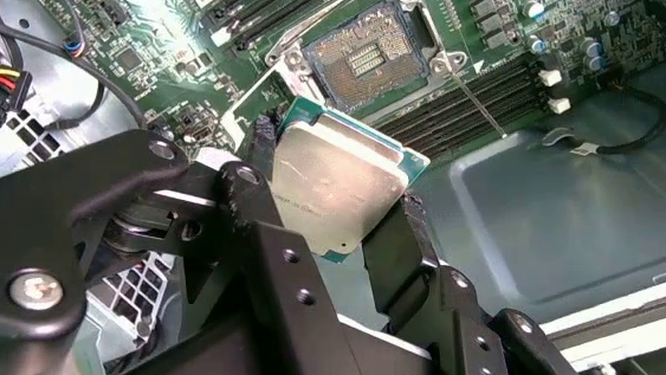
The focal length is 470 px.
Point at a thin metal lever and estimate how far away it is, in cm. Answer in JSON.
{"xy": [479, 103], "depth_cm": 28.9}
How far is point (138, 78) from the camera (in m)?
0.286
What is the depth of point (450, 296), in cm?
11.2
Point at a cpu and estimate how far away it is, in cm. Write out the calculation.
Pixel: (337, 176)
Edges: (275, 153), (385, 213)
Apparent size = √((385 - 275)² + (213 - 153)²) = 125 px
True size ≈ 4.1 cm
Distance from the camera = focal length · true size / apparent size = 470 · 4.1 / 125 = 15.4 cm
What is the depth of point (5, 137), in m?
0.281
